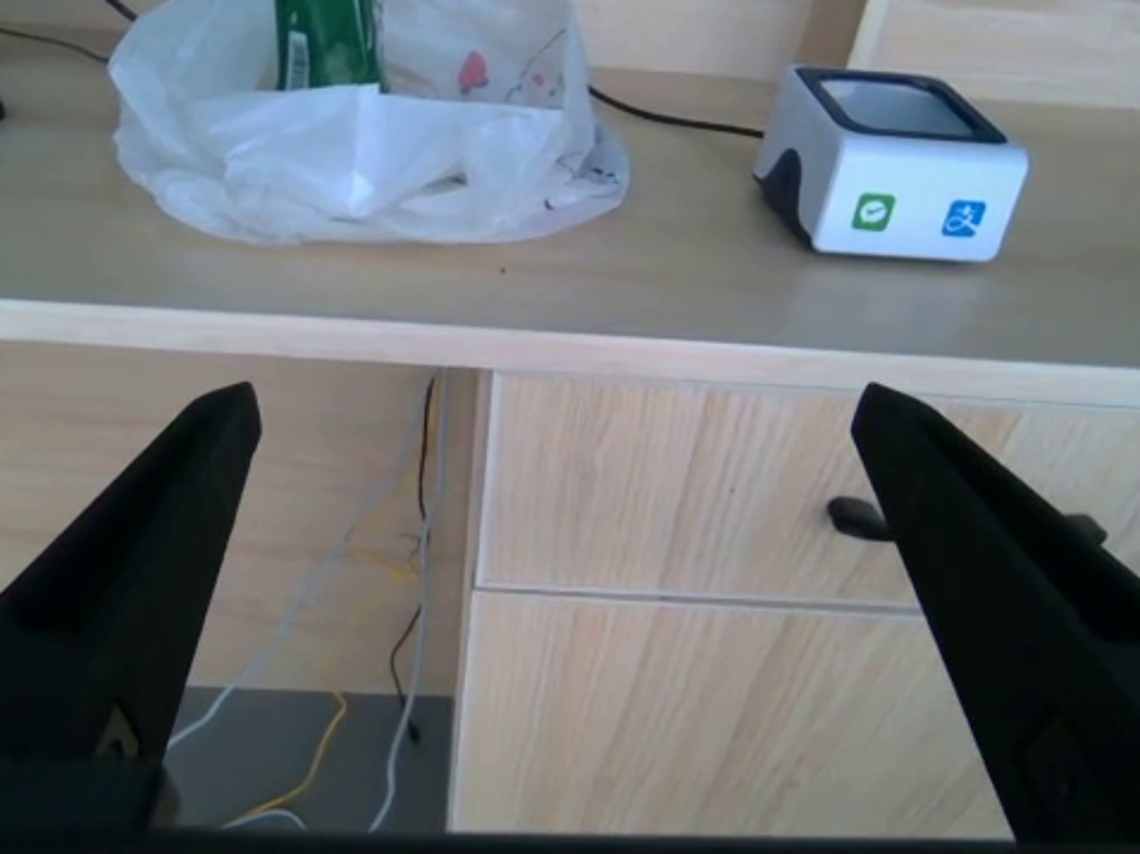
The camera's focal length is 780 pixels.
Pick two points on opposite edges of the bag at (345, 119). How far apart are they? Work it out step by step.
Real size ~ 23.6 cm
Endpoints: (120, 119), (595, 119)
Apparent size = 595 - 120 = 475 px
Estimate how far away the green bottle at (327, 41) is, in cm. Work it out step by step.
Real size ~ 5.5 cm
Endpoints: (280, 43), (380, 39)
Apparent size = sqrt((380 - 280)**2 + (43 - 39)**2) = 100 px
Depth = focal length * real size / apparent size = 780 * 5.5 / 100 = 42.9 cm
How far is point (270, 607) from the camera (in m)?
1.07
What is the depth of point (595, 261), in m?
0.35
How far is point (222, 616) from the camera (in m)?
1.09
